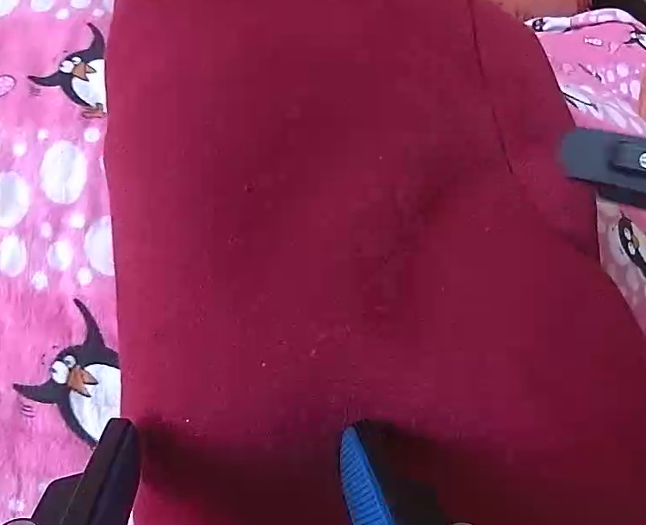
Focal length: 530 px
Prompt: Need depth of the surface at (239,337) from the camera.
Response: 14 cm.

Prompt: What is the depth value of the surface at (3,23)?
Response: 20 cm.

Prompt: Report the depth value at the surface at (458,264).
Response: 16 cm.

